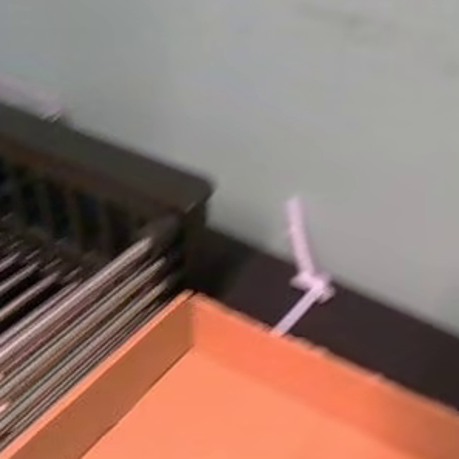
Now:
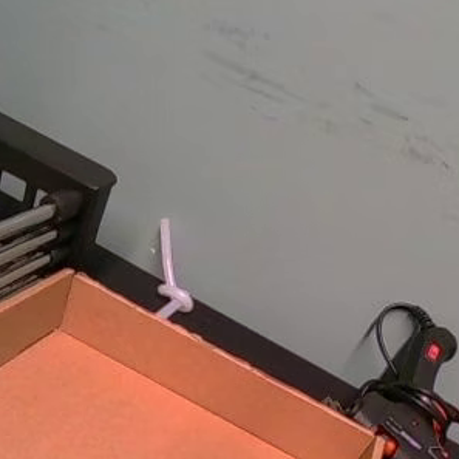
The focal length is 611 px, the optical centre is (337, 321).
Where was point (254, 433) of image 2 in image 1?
[398, 447]
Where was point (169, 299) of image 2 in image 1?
[304, 291]
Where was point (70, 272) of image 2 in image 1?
[185, 298]
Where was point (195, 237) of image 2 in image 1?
[325, 216]
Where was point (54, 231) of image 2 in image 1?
[161, 258]
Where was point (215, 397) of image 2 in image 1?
[351, 412]
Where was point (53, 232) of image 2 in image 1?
[160, 261]
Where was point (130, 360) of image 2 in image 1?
[262, 377]
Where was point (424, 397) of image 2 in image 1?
out of view
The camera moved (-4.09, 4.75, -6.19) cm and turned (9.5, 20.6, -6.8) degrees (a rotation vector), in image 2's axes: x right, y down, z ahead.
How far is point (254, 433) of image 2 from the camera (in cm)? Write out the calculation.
Same point in image 1: (398, 447)
Lens distortion: small
Corrected for the turn = (398, 447) rotated by (-9.5, -20.6, 6.8) degrees = (148, 558)
Disparity in y = 558 - 433 = 125 px
Pixels from centre = 558 - 321 = 237 px
Depth = (focal length * move down - pixels from centre * move ahead) / disparity = (611 * 4.75 - 237 * (-6.19)) / 125 = (2902.25 - (-1467.03)) / 125 = 4369.28 / 125 = 35.0 cm
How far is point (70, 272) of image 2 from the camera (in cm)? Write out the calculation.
Same point in image 1: (185, 298)
Lens distortion: small
Corrected for the turn = (185, 298) rotated by (-9.5, -20.6, 6.8) degrees = (-87, 370)
Disparity in x = -87 - 70 = -157 px
Pixels from centre = -87 - 337 = -424 px
Depth = (focal length * move right - pixels from centre * move ahead) / disparity = (611 * (-4.09) - (-424) * (-6.19)) / (-157) = (-2498.99 - 2624.56) / (-157) = -5123.55 / (-157) = 32.6 cm
